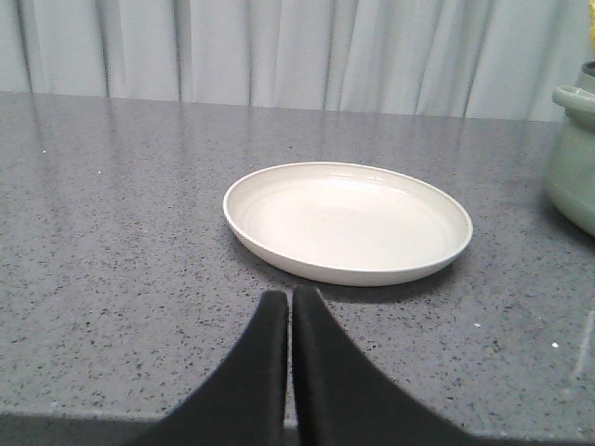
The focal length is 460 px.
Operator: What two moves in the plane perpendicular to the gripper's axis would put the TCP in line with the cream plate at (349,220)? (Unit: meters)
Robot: 0.06 to the right, 0.09 down
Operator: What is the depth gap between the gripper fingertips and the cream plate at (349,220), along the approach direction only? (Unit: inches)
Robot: 10
